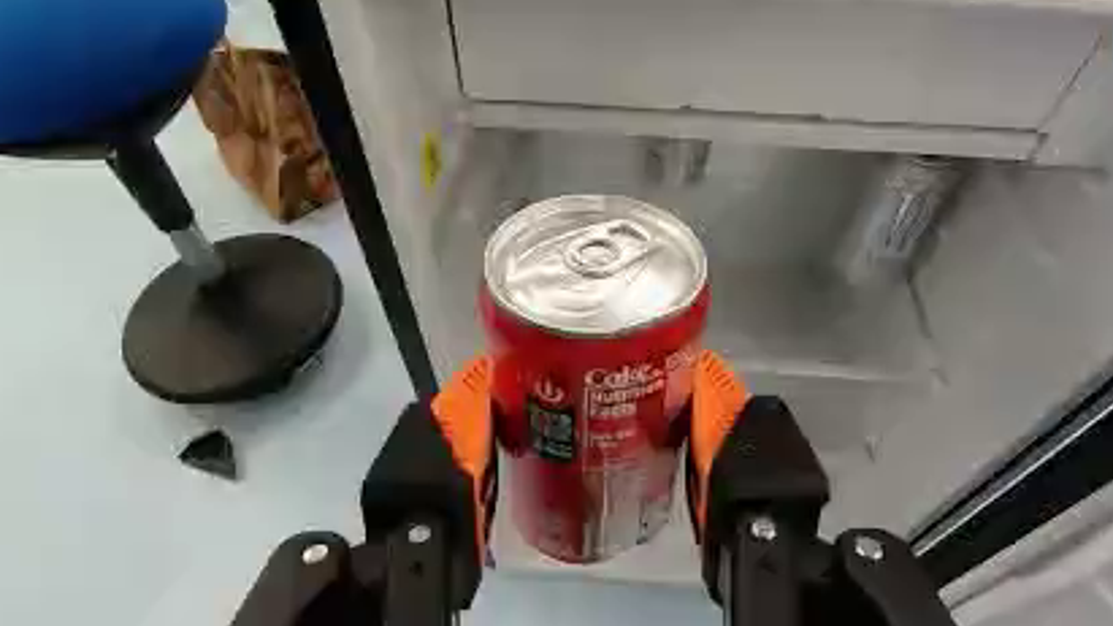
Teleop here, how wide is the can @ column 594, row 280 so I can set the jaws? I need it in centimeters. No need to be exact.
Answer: 5 centimeters or so.
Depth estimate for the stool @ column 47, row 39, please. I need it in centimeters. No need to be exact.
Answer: Close to 55 centimeters.
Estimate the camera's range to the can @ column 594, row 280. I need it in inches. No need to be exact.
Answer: Roughly 6 inches.
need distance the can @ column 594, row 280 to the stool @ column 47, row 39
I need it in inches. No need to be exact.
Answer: Roughly 26 inches.
